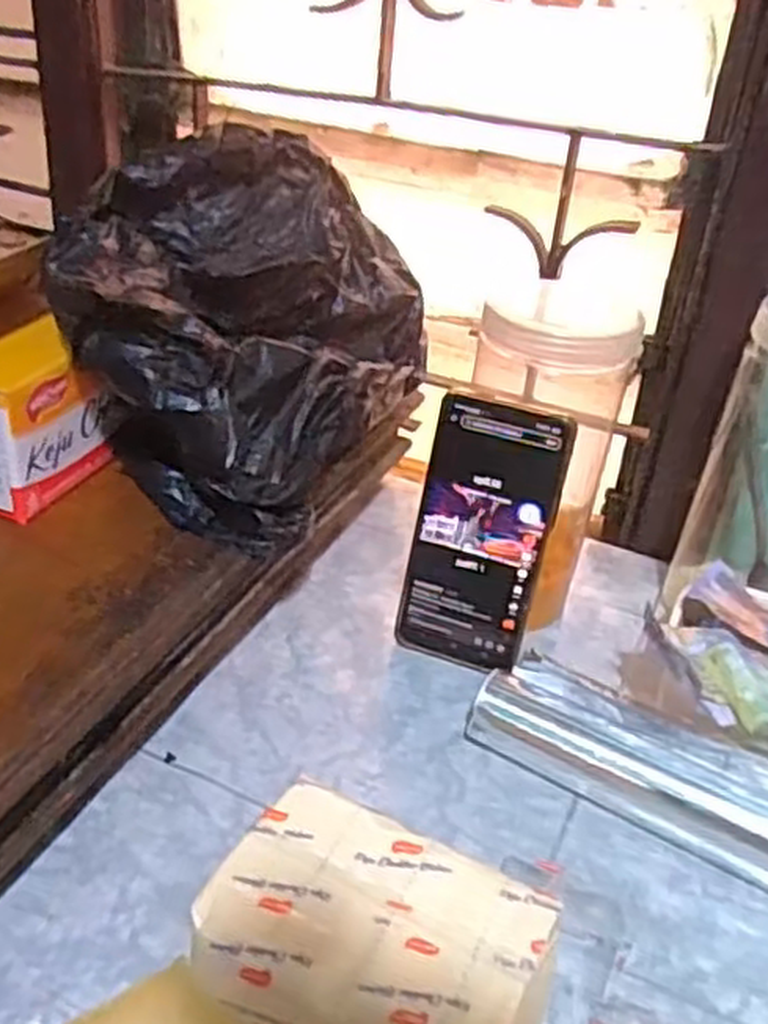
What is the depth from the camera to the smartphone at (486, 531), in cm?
55.3
